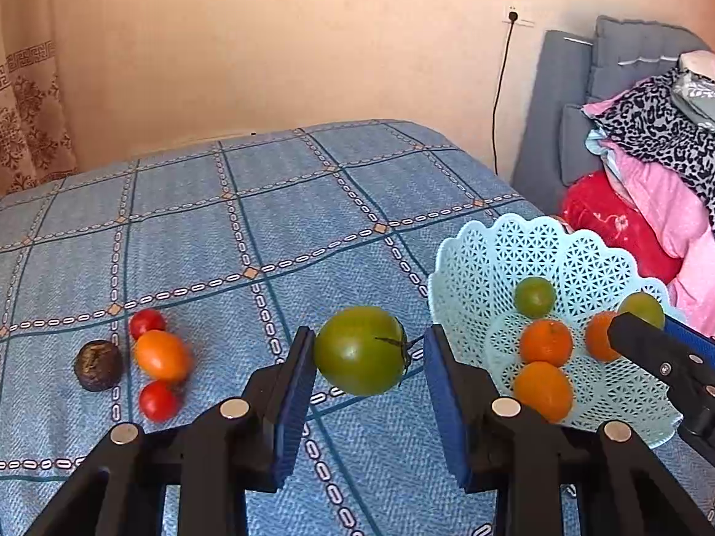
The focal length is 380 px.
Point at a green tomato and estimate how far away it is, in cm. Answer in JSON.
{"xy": [361, 348], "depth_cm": 10.7}
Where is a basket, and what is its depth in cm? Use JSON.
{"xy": [481, 265], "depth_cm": 29.2}
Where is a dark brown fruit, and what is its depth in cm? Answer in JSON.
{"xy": [98, 365], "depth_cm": 20.0}
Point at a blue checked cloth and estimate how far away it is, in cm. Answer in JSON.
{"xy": [252, 237], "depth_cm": 34.2}
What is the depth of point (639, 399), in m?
0.201
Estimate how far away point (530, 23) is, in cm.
120.4
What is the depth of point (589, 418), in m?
0.205
